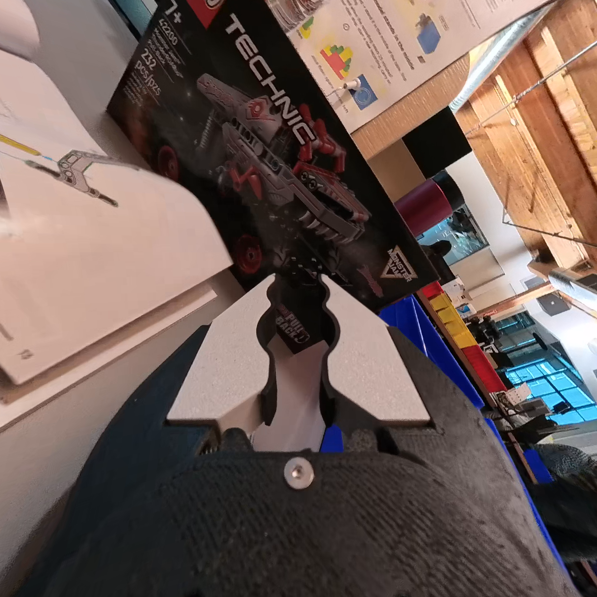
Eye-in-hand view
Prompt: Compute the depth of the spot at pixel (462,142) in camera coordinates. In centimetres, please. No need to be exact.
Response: 118 cm

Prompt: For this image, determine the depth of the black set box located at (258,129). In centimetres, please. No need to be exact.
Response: 18 cm

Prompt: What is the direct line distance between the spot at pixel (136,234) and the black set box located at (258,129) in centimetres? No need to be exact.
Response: 11 cm

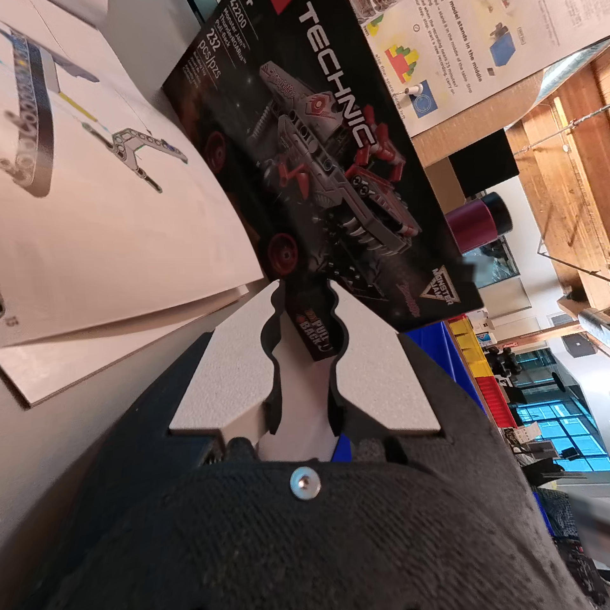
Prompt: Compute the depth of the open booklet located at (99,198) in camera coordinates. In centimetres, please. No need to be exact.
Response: 10 cm

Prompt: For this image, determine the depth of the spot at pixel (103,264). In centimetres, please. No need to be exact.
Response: 10 cm

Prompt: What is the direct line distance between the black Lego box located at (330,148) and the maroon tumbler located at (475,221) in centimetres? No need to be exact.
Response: 24 cm

